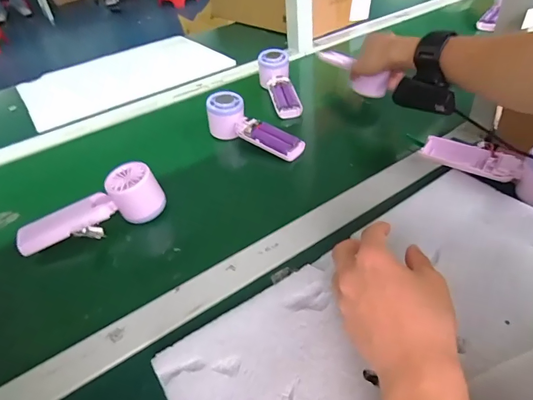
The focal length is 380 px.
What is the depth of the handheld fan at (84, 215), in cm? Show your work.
Endpoints: (19, 251), (158, 182)
Physical size ≈ 18.5 cm
Size in pixels = √((158 − 19)² + (251 − 182)²) = 155 px
Depth = focal length × physical size ÷ size in pixels = 380 × 18.5 ÷ 155 = 45.4 cm
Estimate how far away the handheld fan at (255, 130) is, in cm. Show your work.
Endpoints: (206, 110), (305, 142)
Physical size ≈ 15.8 cm
Size in pixels = √((305 − 206)² + (142 − 110)²) = 104 px
Depth = focal length × physical size ÷ size in pixels = 380 × 15.8 ÷ 104 = 57.7 cm
